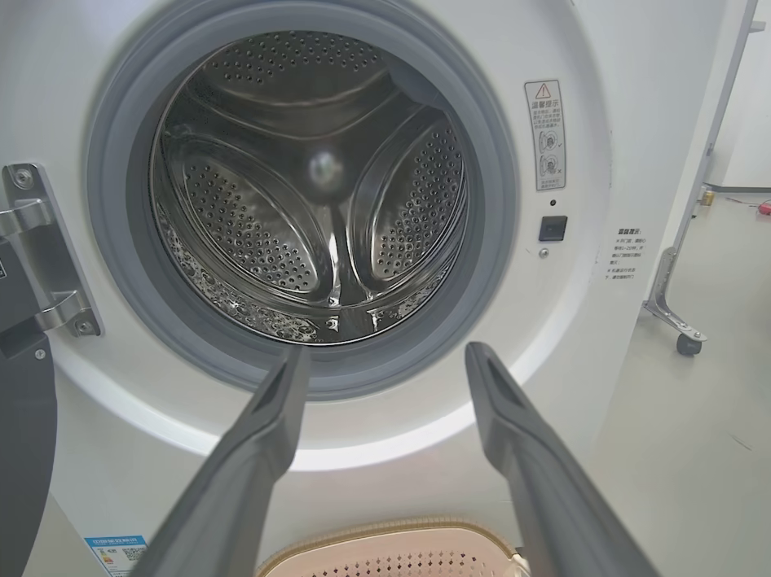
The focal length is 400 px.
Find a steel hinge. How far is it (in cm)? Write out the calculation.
Pixel: (30, 225)
Edge pixels: (6, 166), (64, 327)
Apparent size = sqrt((64 - 6)^2 + (327 - 166)^2) = 171 px
Real size: about 11.8 cm
Distance from the camera = focal length * real size / apparent size = 400 * 11.8 / 171 = 27.6 cm
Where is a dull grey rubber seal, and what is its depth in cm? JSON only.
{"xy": [356, 369], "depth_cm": 36.9}
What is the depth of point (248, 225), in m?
0.61
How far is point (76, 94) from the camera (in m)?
0.25
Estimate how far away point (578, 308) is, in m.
0.34
